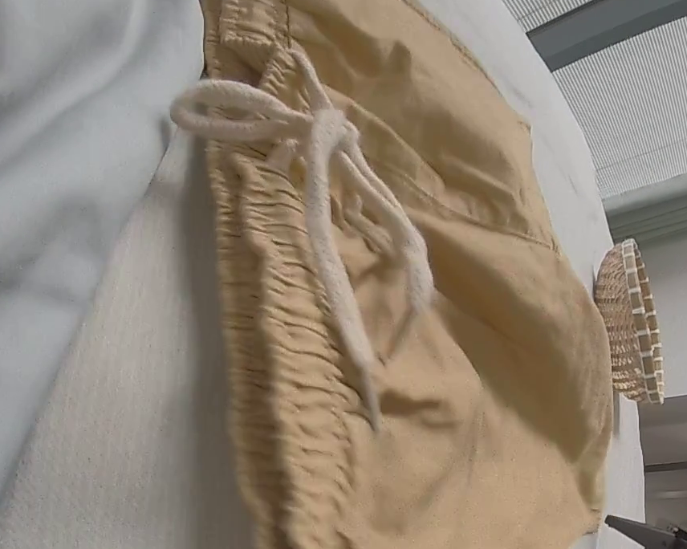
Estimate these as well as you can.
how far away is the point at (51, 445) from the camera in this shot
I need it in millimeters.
I'd estimate 78 millimeters.
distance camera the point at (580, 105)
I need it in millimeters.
1458 millimeters, roughly.
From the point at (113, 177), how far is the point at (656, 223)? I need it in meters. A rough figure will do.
Best guess: 2.22 meters.
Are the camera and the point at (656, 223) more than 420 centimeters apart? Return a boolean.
False
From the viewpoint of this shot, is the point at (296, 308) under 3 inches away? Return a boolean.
False
